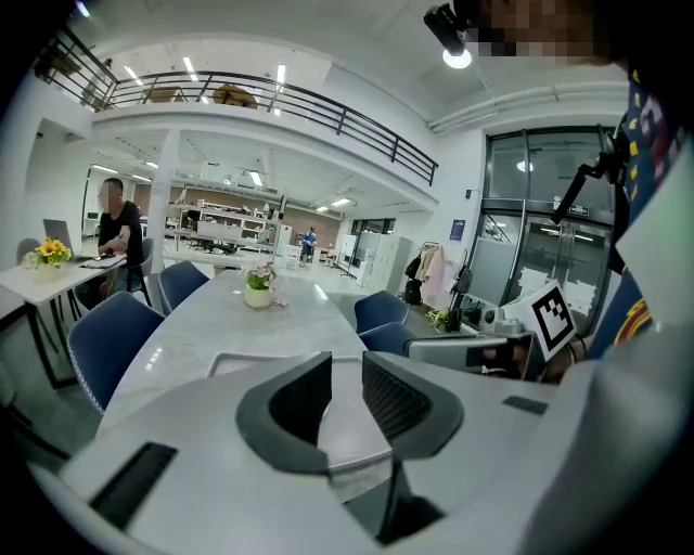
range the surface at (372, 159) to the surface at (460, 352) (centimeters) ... 346
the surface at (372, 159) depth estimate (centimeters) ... 271
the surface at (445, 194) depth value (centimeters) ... 342
